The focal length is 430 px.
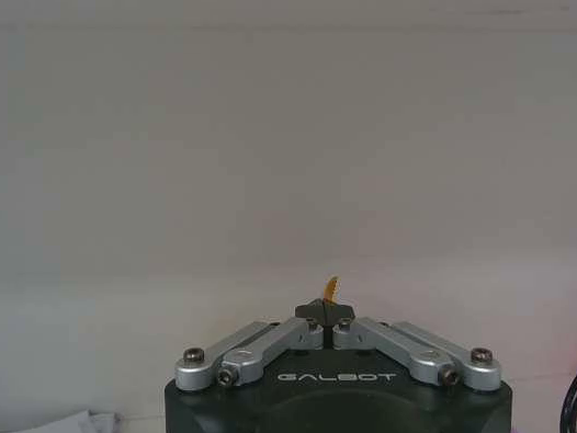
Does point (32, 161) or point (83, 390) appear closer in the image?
point (32, 161)

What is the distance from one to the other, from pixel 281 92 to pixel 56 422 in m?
0.317

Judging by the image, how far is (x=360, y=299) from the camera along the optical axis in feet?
1.109

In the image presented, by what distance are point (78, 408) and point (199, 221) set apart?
0.189 meters

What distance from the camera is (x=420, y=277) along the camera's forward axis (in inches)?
13.26

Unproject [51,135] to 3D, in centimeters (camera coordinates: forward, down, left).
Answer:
(27.6, -5.2, 15.2)

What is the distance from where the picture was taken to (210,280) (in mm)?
320

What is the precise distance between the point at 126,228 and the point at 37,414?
0.596ft

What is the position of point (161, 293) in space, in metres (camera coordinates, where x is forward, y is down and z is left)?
(0.320, 0.057, 0.094)

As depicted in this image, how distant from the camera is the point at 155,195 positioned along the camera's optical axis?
0.968ft

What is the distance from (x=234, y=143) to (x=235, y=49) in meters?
0.059

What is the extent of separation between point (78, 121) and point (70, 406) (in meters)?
0.229

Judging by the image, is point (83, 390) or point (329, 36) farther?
point (83, 390)

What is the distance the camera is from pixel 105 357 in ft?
1.096

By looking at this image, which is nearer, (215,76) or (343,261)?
(215,76)

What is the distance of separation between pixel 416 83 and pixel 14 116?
0.259 meters

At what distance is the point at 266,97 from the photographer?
279 millimetres

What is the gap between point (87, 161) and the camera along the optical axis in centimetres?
28.3

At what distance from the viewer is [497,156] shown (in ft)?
1.014

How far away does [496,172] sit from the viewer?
313 millimetres

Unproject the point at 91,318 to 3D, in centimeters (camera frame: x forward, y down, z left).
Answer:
(32.2, 7.6, 14.7)
